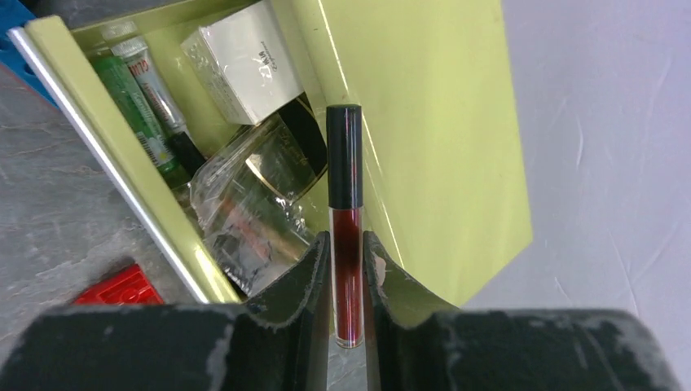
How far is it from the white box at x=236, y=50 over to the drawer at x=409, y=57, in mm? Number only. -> 97
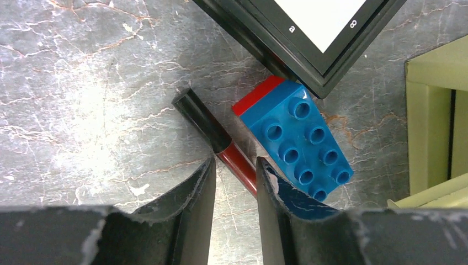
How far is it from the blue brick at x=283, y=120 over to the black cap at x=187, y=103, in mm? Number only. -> 51
